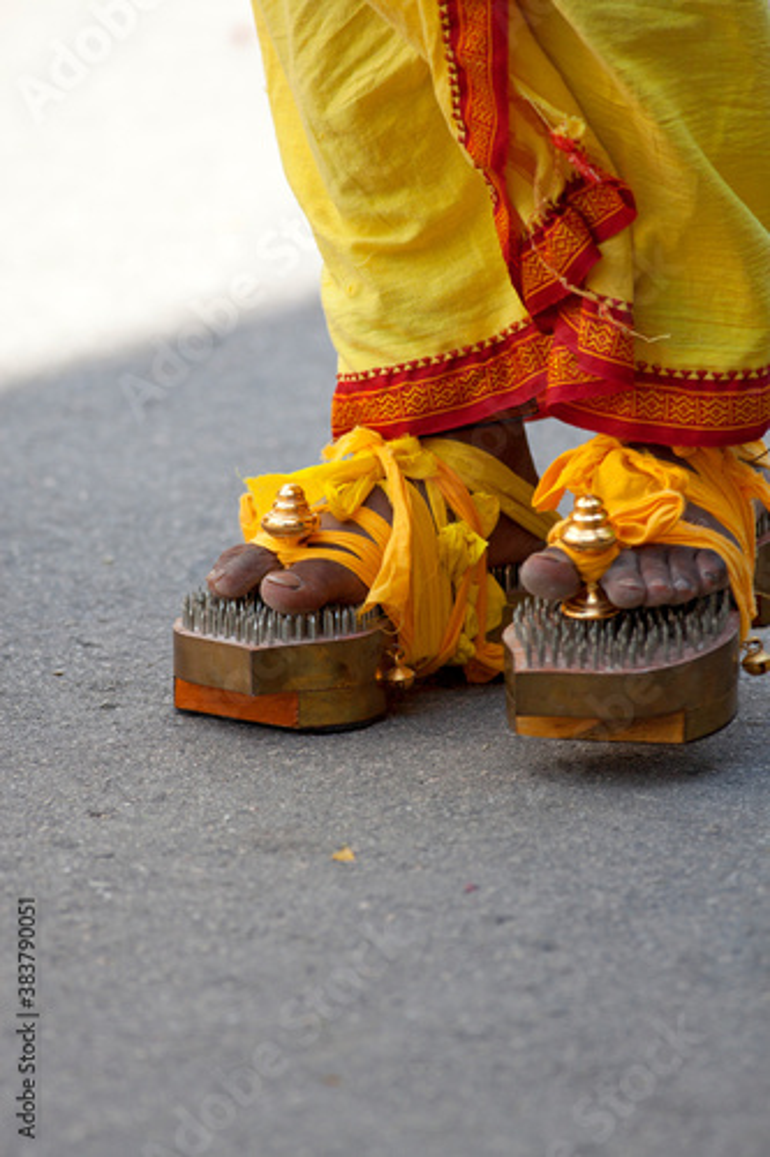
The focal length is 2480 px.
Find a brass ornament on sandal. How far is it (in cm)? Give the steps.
Location: (588, 542)
Edge pixels: (588, 496), (590, 618)
Apparent span = sqrt((590 - 588)^2 + (618 - 496)^2) = 122 px
Actual span ≈ 6.0 cm
Distance = focal length * actual span / apparent span = 2480 * 6.0 / 122 = 122.0 cm
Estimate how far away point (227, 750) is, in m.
1.28
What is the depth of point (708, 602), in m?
1.24
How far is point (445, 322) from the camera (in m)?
1.31
